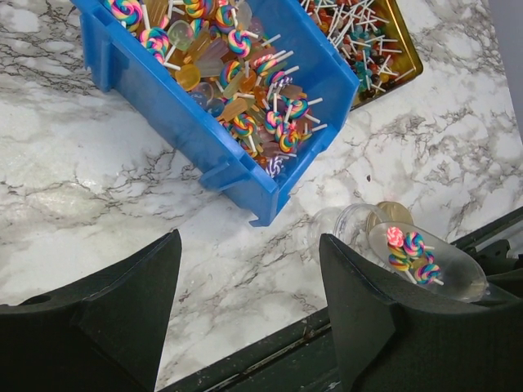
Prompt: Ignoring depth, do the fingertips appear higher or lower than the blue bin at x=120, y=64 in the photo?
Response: In the photo, the fingertips appear lower than the blue bin at x=120, y=64.

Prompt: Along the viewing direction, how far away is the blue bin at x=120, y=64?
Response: The camera is 25.1 cm from the blue bin.

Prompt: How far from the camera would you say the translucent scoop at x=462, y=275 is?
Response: The camera is 31.8 cm from the translucent scoop at x=462, y=275.

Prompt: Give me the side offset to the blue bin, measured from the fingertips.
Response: Should be 10.7 cm left.

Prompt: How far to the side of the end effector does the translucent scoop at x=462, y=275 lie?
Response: Looks like 20.5 cm right.

